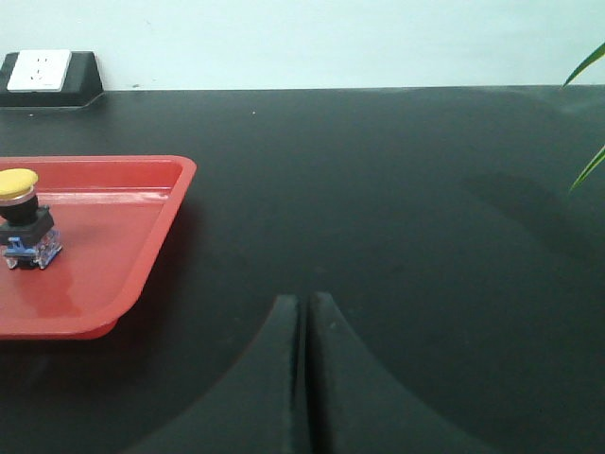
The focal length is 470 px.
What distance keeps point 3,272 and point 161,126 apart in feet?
1.14

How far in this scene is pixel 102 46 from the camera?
0.81 m

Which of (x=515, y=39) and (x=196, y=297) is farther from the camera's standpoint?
(x=515, y=39)

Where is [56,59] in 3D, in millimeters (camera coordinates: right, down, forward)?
(-412, -259, 784)

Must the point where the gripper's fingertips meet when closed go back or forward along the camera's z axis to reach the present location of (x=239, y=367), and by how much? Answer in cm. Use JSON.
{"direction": "back", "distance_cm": 3.8}

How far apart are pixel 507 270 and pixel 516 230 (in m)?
0.07

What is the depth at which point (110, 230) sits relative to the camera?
1.446 ft

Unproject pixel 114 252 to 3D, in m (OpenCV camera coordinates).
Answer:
(-0.165, 0.033, 0.411)

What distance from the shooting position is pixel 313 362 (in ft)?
0.33

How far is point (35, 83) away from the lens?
759mm

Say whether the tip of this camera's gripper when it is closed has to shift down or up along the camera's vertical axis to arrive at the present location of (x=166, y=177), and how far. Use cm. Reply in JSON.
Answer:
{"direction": "up", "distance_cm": 7.0}

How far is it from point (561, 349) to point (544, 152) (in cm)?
34.0

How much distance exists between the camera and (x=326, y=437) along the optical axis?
0.08 meters

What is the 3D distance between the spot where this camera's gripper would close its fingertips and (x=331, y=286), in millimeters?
254

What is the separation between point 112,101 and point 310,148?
1.278 ft

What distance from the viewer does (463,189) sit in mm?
504

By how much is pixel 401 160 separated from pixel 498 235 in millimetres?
176

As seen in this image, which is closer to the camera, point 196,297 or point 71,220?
point 196,297

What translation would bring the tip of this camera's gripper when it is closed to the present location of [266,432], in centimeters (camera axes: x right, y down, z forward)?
(-0.5, -0.1, -5.8)

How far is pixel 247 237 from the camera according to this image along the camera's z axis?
43.0cm

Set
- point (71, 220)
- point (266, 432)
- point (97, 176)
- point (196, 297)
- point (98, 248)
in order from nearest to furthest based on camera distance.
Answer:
point (266, 432), point (196, 297), point (98, 248), point (71, 220), point (97, 176)

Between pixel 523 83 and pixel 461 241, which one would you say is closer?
pixel 461 241

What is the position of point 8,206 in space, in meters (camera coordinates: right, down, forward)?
(-0.225, -0.006, 0.359)

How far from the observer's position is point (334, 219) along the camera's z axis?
1.496ft

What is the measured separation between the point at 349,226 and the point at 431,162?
0.588 feet

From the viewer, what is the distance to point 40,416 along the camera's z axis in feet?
0.91

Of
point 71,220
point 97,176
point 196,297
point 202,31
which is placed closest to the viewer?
point 196,297
